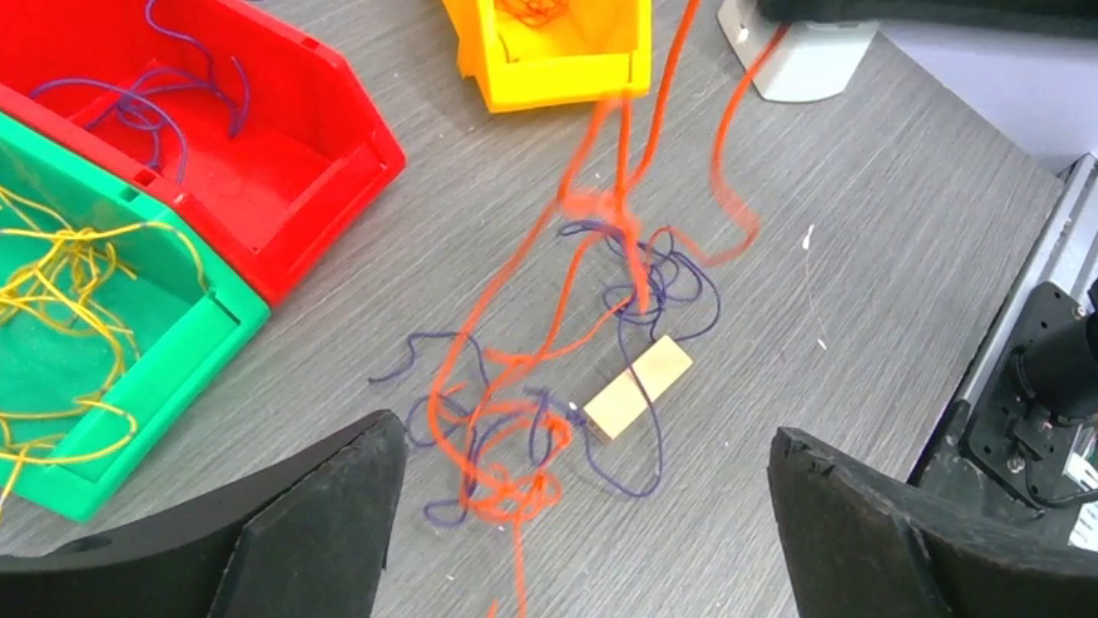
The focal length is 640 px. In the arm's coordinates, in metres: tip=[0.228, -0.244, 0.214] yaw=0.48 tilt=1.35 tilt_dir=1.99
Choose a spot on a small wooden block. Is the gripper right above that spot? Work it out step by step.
Small wooden block: pixel (629, 389)
Where the gripper would land: (489, 570)
Error right in the image ~ 0.071 m
Error up in the image ~ 0.102 m
Image right, in the arm's axes = (cos(yaw), sin(yaw)) = (cos(0.48), sin(0.48)) = (0.887, 0.462)
Image up, in the arm's axes = (-sin(yaw), cos(yaw)) = (-0.462, 0.887)
Move = error right * image right + error up * image up = 0.071 * (0.887, 0.462) + 0.102 * (-0.462, 0.887) = (0.016, 0.123) m
Goal = tip + move = (0.228, -0.244) + (0.016, 0.123) = (0.244, -0.121) m
Length of the move = sqrt(0.016**2 + 0.123**2) = 0.124 m
Lined up (within 0.02 m)? 0.124 >= 0.02, so no
